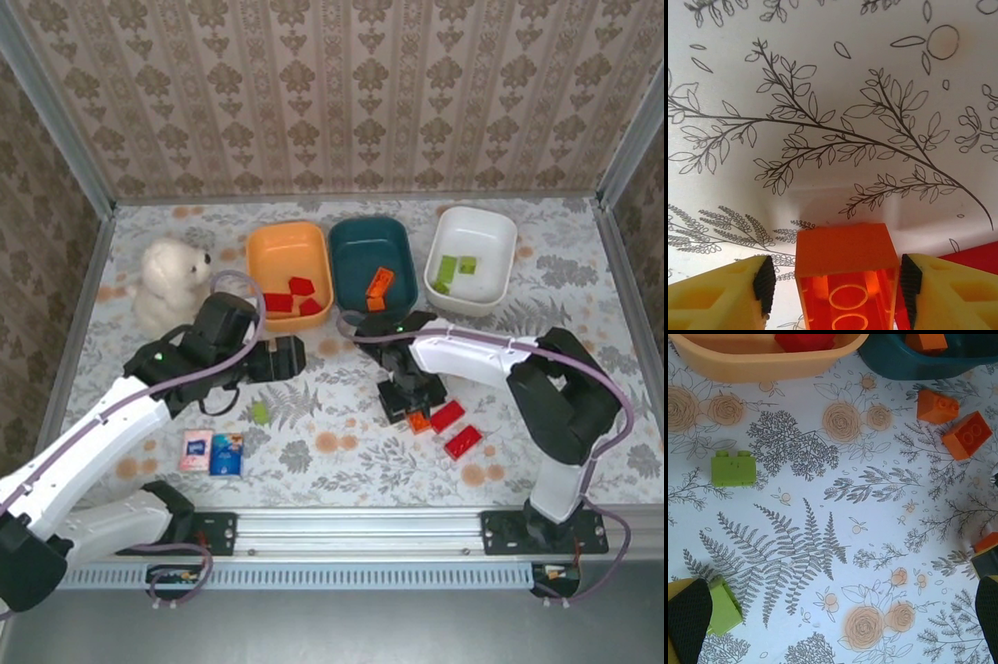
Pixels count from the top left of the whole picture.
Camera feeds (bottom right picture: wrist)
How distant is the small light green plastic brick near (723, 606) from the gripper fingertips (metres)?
0.146 metres.
